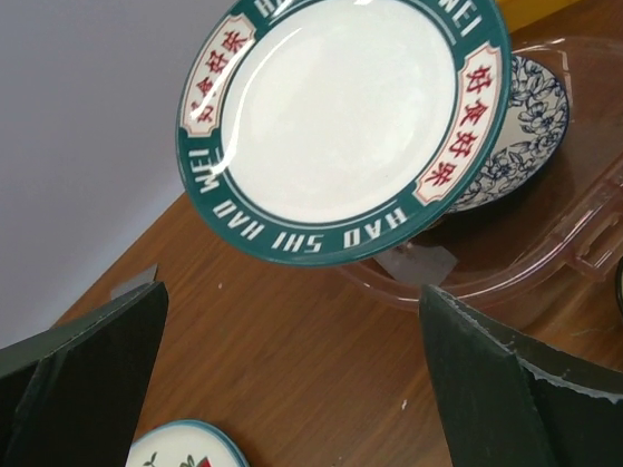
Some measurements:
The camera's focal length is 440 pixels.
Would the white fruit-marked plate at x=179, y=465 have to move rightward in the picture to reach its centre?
Yes.
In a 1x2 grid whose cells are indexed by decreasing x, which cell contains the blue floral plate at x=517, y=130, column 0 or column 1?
Column 0.
